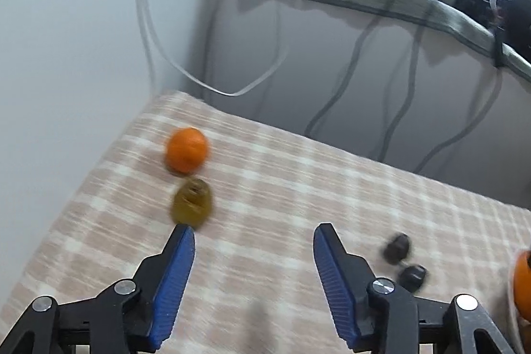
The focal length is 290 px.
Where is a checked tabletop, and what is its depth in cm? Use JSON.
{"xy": [275, 316], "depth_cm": 16.9}
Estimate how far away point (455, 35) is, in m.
0.348
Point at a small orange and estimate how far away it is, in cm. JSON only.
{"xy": [186, 150], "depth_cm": 22.9}
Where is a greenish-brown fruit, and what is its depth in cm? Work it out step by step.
Pixel: (192, 202)
Opposite edges: (173, 196), (212, 208)
Size in the image = √((212 − 173)² + (208 − 196)²) = 41 px
Actual size ≈ 2.9 cm
Distance = focal length × actual size ÷ size in the image = 290 × 2.9 ÷ 41 = 20.5 cm
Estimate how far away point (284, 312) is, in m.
0.172
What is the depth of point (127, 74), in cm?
23.4
